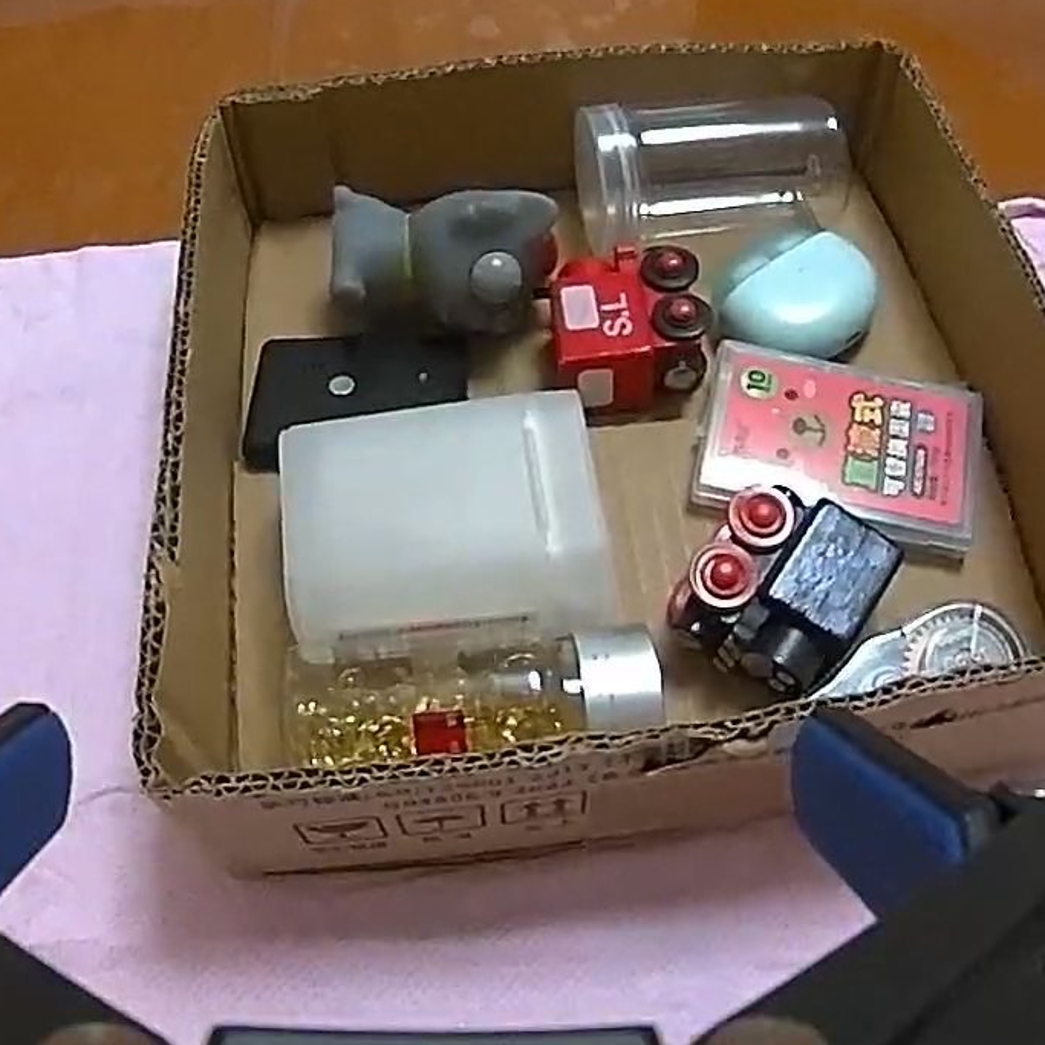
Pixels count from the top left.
Reading across the image the way English is read, which one comes later, the grey toy or the red toy train?
the red toy train

Pulling the pink card box at column 842, row 449 toward the side edge of the photo it's farthest from: left or right?
left

